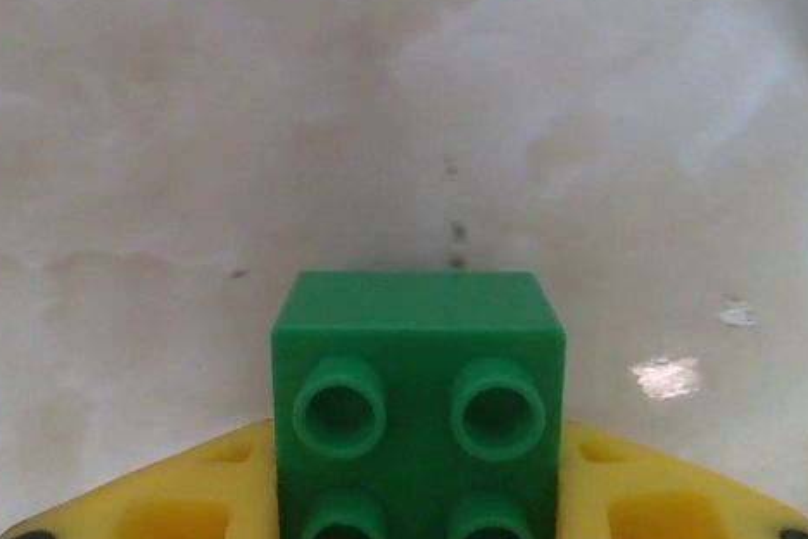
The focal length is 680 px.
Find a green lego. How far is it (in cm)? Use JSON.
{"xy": [416, 380], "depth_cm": 7.3}
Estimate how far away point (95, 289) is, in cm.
10.1
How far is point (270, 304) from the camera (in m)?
0.100
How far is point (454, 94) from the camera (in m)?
0.093
